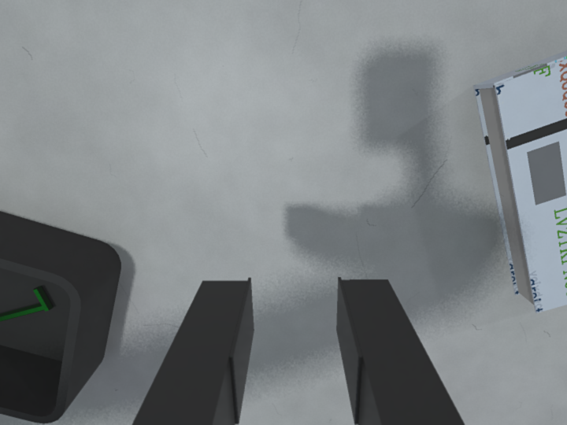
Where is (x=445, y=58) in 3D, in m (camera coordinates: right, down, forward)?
(0.080, -0.076, 0.168)

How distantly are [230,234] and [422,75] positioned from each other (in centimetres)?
13.3

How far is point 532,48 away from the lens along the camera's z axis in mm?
166

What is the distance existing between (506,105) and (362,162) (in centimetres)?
7.0

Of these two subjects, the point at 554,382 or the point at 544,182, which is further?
the point at 554,382

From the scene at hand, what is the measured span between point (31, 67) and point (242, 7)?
0.369 feet

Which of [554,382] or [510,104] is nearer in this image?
[510,104]

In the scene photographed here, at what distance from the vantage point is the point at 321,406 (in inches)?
9.31

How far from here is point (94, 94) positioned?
0.177 meters

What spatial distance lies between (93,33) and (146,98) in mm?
38

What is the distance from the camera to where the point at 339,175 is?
18.7cm

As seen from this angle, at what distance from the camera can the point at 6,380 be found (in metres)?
0.203

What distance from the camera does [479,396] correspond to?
0.758ft

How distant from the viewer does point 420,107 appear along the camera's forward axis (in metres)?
0.176

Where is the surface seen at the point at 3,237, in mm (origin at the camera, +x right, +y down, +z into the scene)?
(-145, 13, 176)

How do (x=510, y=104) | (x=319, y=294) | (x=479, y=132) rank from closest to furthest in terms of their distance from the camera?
(x=510, y=104)
(x=479, y=132)
(x=319, y=294)

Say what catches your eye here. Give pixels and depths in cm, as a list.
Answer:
- tray (46, 330): 21.8 cm
- hex key (32, 308): 20.8 cm

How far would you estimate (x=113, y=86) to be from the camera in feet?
0.576
